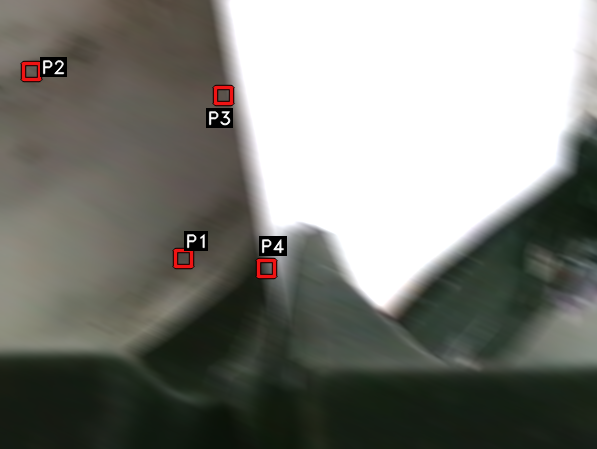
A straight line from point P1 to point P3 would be 5.4 cm long.
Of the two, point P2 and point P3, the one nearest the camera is point P2.
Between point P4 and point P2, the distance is 8.7 cm.
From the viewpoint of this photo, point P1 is 22.3 cm away.
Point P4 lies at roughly 11.6 cm from the camera.
